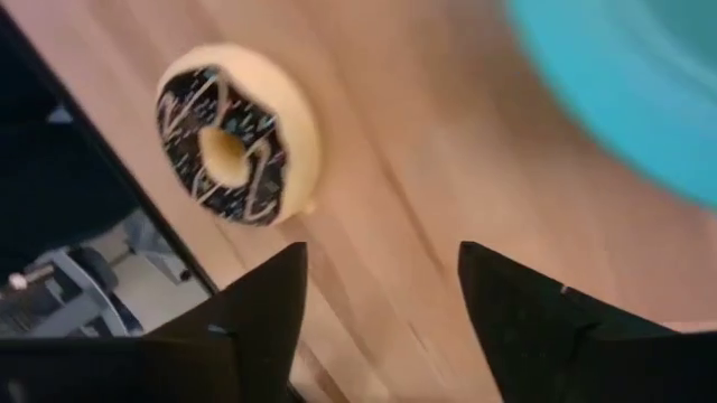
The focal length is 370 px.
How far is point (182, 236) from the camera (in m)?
0.252
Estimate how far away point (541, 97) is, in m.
0.114
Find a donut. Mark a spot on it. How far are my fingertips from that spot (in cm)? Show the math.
Where the fingertips would meet: pixel (391, 261), depth ≈ 10.9 cm
Donut: pixel (235, 116), depth ≈ 14.1 cm
Ahead = object depth - fingertip depth = 14.1 - 10.9 = 3.2 cm
Right of the fingertips ≈ -5.7 cm
Down from the fingertips ≈ -5.1 cm
Distance = √(ahead² + right² + down²) = √(3.2² + (-5.7)² + (-5.1)²) = 8.3 cm
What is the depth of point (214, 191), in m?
0.161
